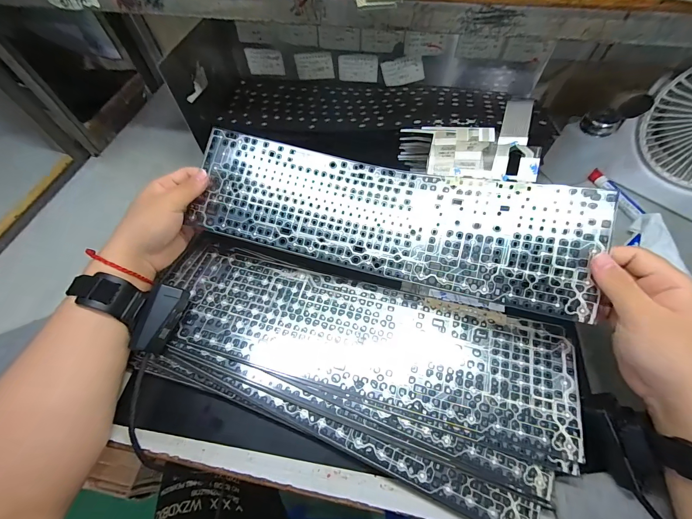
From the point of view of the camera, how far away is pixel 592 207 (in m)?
0.279

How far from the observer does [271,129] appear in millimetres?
442

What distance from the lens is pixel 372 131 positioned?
0.401m

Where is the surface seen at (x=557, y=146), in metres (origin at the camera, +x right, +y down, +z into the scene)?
(0.313, -0.168, 0.458)

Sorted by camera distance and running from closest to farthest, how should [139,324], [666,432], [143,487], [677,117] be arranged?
1. [666,432]
2. [139,324]
3. [677,117]
4. [143,487]

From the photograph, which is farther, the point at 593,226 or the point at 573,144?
the point at 573,144

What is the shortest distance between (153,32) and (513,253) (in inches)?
29.98

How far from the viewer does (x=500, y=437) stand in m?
0.279

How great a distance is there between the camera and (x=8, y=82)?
0.457 meters

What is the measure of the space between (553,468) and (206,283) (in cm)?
39.4

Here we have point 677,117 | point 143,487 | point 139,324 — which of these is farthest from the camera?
point 143,487

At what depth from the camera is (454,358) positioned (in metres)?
0.316

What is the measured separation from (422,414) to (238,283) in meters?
0.248

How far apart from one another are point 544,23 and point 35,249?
0.674 metres

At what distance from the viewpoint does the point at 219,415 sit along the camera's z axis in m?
0.318

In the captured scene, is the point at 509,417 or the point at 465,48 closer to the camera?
the point at 509,417

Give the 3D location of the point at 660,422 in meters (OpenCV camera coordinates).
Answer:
(0.251, 0.130, 0.247)

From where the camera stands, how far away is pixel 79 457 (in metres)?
0.280

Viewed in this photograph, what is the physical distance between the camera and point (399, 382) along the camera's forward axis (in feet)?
1.009

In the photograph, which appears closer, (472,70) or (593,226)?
(593,226)

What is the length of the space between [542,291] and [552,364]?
8.0 cm

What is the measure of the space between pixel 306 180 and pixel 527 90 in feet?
1.243

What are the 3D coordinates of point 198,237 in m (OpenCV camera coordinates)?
(-0.195, -0.030, 0.408)
